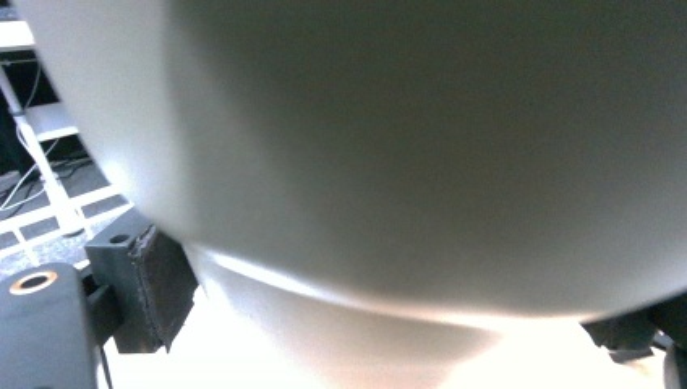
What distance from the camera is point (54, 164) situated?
1.701 metres

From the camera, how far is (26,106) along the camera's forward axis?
148.0 centimetres

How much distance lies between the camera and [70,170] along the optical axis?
1703mm

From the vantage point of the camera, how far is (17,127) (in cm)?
149.5

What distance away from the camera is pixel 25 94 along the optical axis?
4.811 ft

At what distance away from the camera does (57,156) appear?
5.583ft

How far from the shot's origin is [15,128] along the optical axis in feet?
4.990
